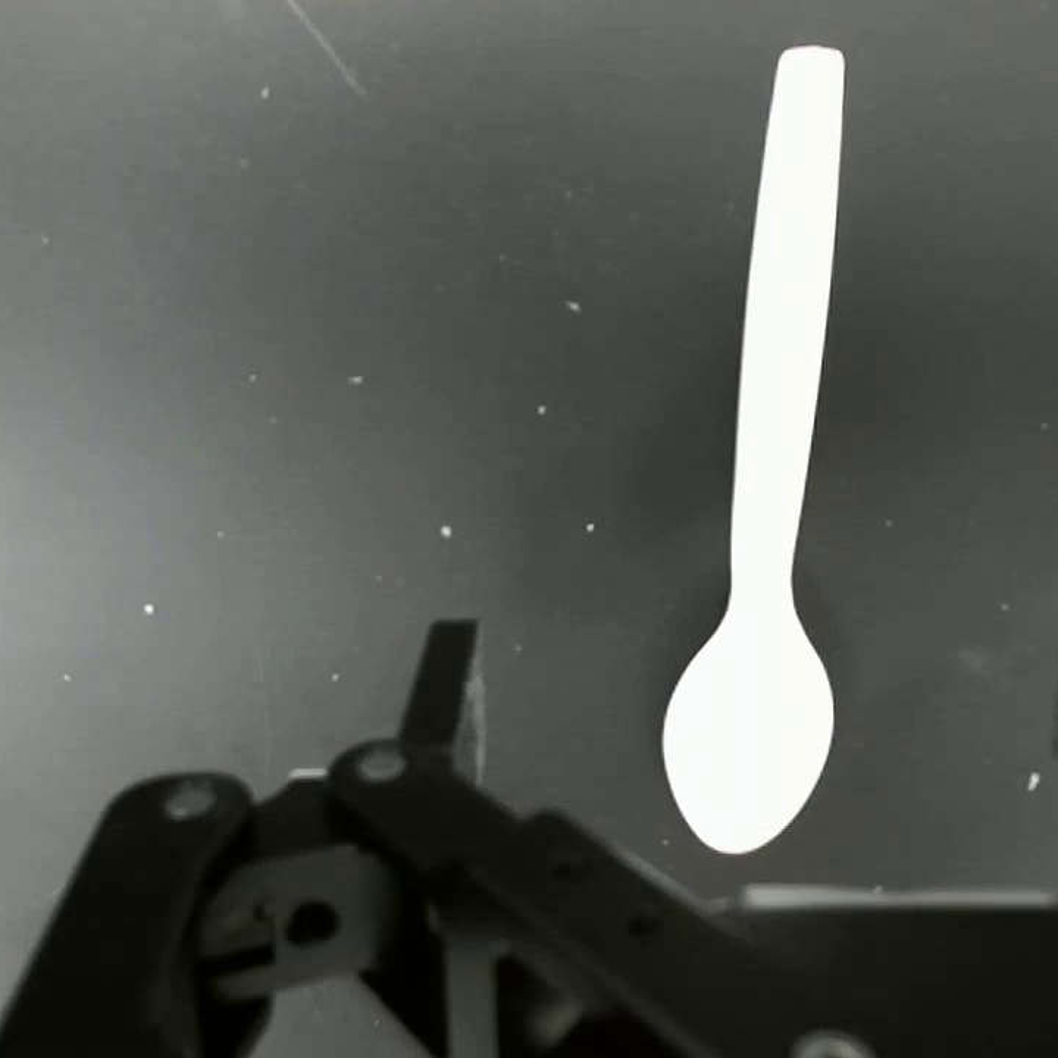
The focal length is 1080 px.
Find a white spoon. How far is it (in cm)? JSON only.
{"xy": [781, 441], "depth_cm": 19.0}
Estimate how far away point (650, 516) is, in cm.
19.4
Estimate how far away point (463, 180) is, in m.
0.17
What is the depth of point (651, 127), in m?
0.17
